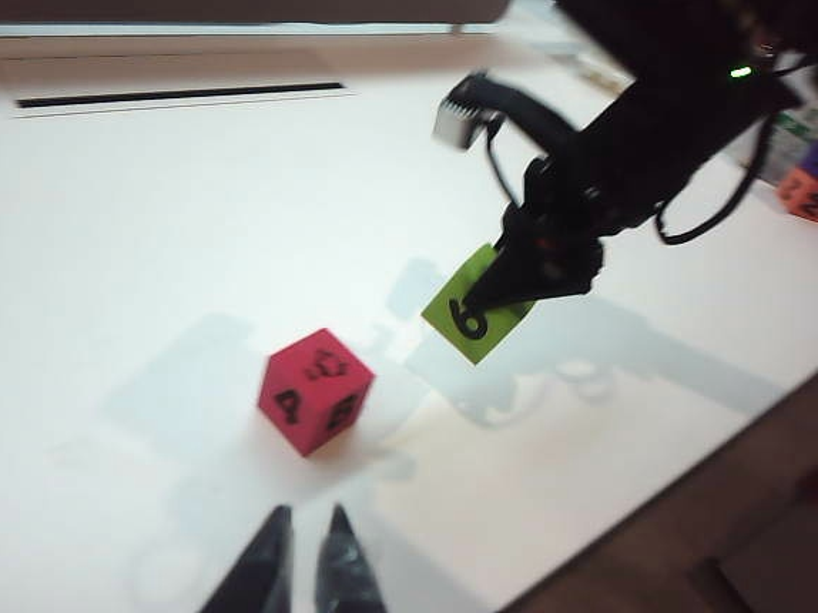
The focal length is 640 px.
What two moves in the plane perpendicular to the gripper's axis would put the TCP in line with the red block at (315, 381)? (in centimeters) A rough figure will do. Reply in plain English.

Move 3 cm to the left and 17 cm down.

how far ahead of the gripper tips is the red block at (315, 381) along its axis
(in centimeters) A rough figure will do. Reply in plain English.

Something like 25 cm.

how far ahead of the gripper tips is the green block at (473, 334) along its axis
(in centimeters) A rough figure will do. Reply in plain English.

Something like 29 cm.

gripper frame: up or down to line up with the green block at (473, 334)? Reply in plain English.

Go down.

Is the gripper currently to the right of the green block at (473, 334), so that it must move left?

No

